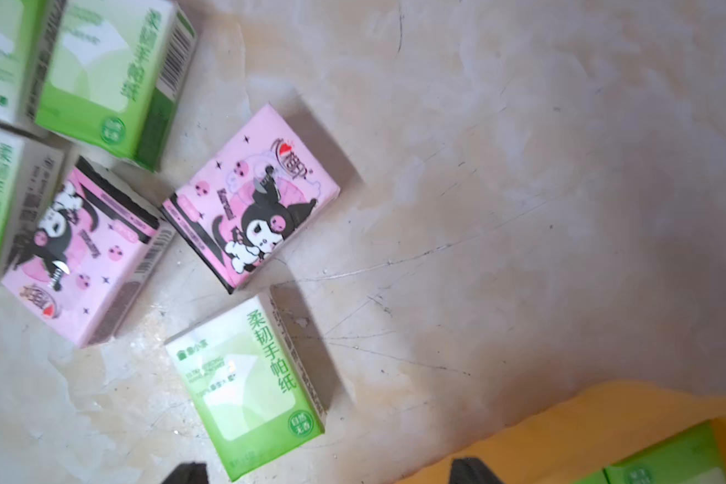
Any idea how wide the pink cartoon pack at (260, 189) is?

Maybe 7.2 centimeters.

